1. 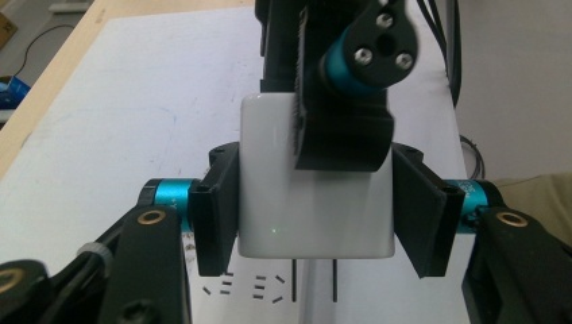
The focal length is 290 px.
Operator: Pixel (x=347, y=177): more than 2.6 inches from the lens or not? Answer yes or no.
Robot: yes
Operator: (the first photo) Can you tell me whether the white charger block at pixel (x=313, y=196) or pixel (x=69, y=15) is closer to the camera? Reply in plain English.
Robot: Going with the white charger block at pixel (x=313, y=196).
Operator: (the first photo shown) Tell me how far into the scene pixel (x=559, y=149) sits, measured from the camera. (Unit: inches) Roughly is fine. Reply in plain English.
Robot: Approximately 37 inches.
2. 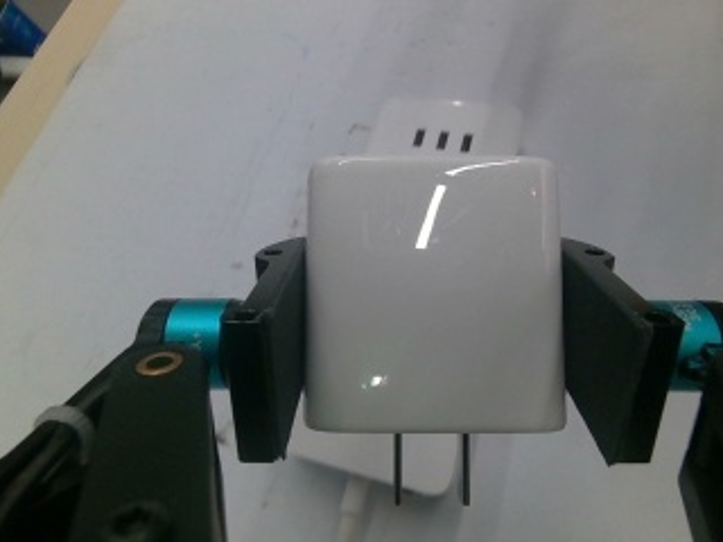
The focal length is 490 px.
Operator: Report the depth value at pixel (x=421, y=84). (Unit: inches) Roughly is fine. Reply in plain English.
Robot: 13 inches or so.
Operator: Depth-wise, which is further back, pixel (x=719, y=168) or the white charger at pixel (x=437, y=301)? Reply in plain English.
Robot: Pixel (x=719, y=168).
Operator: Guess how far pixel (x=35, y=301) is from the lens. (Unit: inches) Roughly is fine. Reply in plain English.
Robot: 13 inches or so.
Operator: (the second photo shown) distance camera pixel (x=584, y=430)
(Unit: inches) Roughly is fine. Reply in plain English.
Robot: 9 inches, roughly.
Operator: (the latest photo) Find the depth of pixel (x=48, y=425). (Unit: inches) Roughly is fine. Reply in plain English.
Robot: Close to 3 inches.
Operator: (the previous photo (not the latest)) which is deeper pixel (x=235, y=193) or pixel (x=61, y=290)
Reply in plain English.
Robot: I'd go with pixel (x=235, y=193).
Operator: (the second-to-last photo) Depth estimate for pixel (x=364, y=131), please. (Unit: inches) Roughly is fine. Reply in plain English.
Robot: 3 inches, roughly.
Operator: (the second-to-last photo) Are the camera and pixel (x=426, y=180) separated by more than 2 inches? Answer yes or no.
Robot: yes
